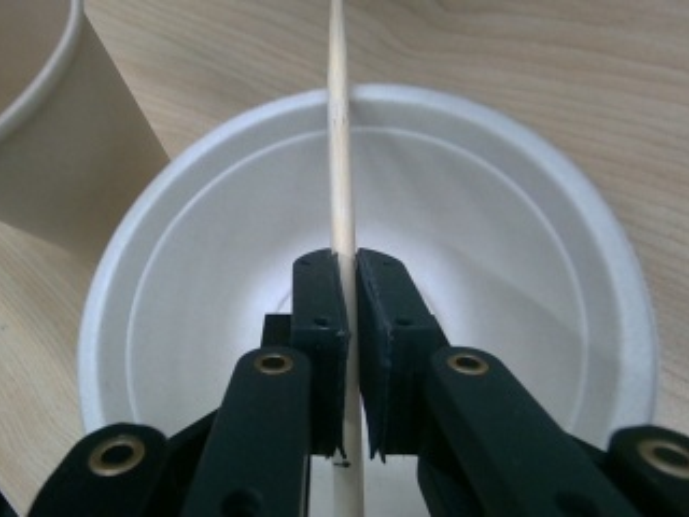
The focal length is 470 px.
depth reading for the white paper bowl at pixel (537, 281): 5.0 in
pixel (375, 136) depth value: 5.5 in
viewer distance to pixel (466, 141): 5.1 in
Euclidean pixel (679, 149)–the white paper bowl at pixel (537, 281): 3.3 in
